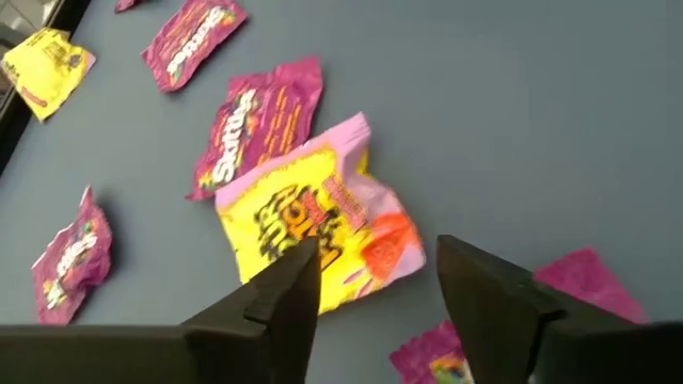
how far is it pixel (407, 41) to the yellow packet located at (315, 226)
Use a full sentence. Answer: Measured in 3D, the distance from pixel (407, 41) to the yellow packet located at (315, 226) is 0.103 meters.
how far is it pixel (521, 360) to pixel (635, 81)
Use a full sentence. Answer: Measured in 3D, the distance from pixel (521, 360) to pixel (635, 81) is 0.115 meters.
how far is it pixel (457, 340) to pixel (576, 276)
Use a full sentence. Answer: Measured in 3D, the distance from pixel (457, 340) to pixel (576, 276) is 0.042 meters.
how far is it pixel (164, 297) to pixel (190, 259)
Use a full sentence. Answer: Measured in 3D, the distance from pixel (164, 297) to pixel (190, 259) is 0.024 meters.
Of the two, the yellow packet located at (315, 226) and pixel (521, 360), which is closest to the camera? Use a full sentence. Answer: Between the yellow packet located at (315, 226) and pixel (521, 360), the one closer to the camera is pixel (521, 360).
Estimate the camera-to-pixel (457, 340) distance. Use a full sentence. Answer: Pixel (457, 340) appears at a camera distance of 0.112 meters.
